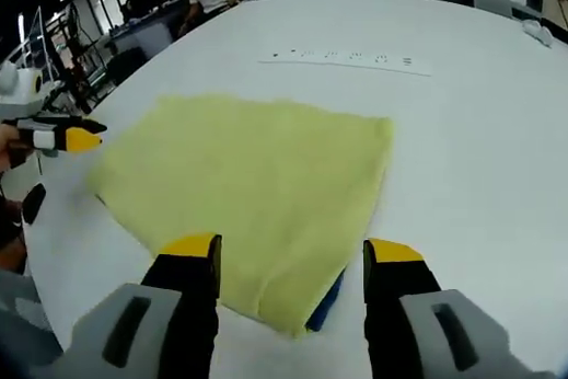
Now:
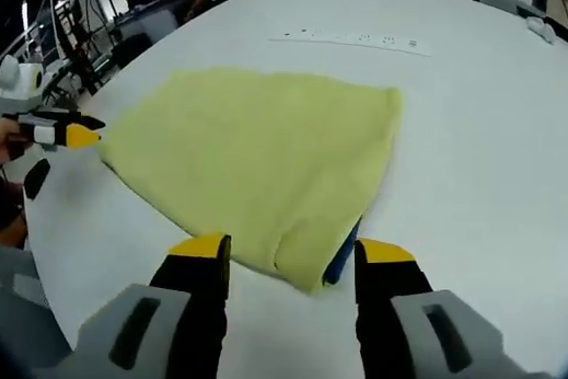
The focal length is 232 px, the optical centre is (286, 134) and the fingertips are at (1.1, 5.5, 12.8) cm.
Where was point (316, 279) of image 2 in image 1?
[301, 324]
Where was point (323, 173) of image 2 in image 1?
[311, 212]
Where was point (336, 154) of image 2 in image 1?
[323, 194]
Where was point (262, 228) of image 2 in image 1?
[248, 269]
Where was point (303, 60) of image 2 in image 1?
[293, 85]
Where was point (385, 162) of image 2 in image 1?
[375, 200]
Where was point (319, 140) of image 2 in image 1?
[306, 178]
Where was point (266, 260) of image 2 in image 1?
[250, 306]
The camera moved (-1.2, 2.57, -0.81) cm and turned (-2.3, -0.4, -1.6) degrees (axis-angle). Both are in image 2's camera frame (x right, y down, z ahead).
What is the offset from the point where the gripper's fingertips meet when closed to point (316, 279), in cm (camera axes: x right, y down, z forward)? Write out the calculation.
Match in image 1: (301, 324)
Lens distortion: too large to triangulate
Depth by eye ~ 12.0 cm
Right of the camera ~ 1.8 cm
Down from the camera ~ 8.8 cm
Offset = (right, down, depth) - fingertips = (1.8, 8.8, 12.0) - (1.1, 5.5, 12.8) = (0.7, 3.3, -0.8) cm
Would the fingertips close on that exact spot? no
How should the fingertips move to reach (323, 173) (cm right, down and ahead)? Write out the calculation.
Match in image 1: (311, 212)
Lens distortion: too large to triangulate
Depth by eye ~ 17.6 cm
Right of the camera = (x - centre x) * depth / focal length = (323 - 286) * 17.6 / 232 = 2.8 cm
Down from the camera = (y - centre y) * depth / focal length = (173 - 134) * 17.6 / 232 = 3.0 cm
Offset = (right, down, depth) - fingertips = (2.8, 3.0, 17.6) - (1.1, 5.5, 12.8) = (1.7, -2.5, 4.8) cm
Would the fingertips close on that exact spot? no
